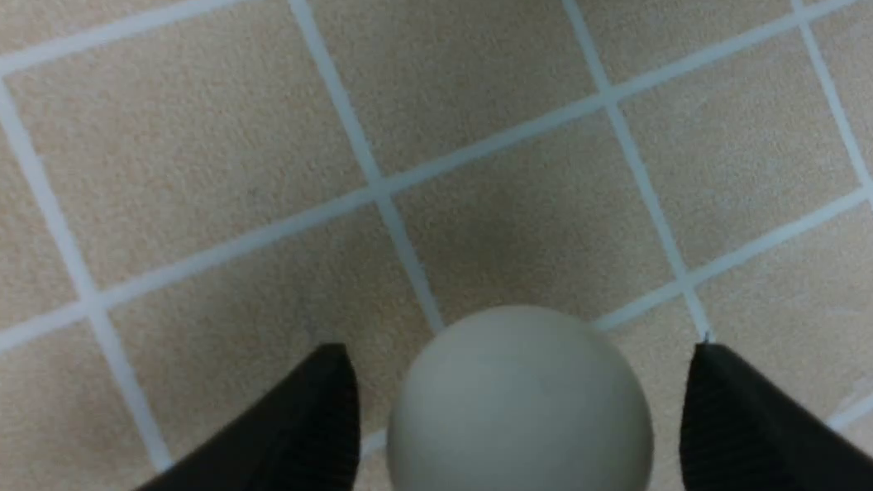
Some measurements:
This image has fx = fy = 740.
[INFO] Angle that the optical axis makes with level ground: 78 deg
